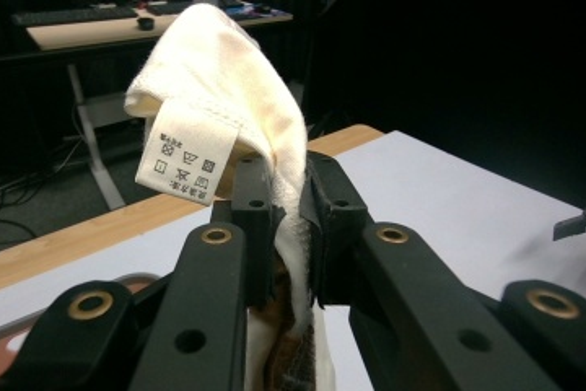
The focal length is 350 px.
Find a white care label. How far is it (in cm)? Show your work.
Location: (192, 136)
Edge pixels: (148, 137), (224, 166)
Size in pixels = √((224 - 148)² + (166 - 137)²) = 81 px
True size ≈ 2.0 cm
Depth = focal length × true size / size in pixels = 350 × 2.0 / 81 = 8.6 cm
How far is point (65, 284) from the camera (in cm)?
43.5
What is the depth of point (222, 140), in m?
0.089
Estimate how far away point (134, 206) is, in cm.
59.3
